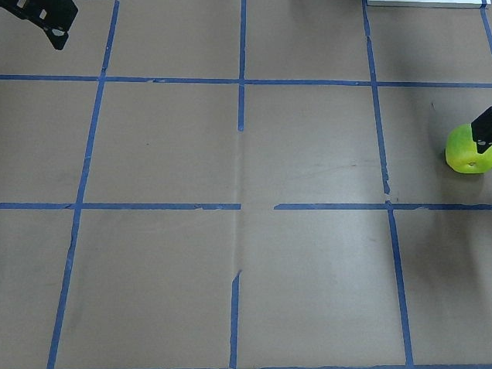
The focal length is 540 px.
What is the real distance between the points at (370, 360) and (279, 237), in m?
0.216
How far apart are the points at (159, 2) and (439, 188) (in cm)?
62.6
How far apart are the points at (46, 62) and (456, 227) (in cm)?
76.1
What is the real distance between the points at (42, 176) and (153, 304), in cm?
28.0
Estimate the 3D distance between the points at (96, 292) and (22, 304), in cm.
10.2
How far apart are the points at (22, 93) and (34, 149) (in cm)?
11.7
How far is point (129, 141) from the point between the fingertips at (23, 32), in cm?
33.4
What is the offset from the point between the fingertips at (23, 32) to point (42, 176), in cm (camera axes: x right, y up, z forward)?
-9.8, -18.5, 26.6
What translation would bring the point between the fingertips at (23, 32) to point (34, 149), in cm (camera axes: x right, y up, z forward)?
-12.1, -14.2, 28.9
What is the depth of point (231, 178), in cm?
87.4
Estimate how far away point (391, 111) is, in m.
0.951
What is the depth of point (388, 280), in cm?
80.4
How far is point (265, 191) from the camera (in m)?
0.865
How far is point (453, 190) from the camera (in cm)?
88.1
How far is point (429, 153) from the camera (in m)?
0.913
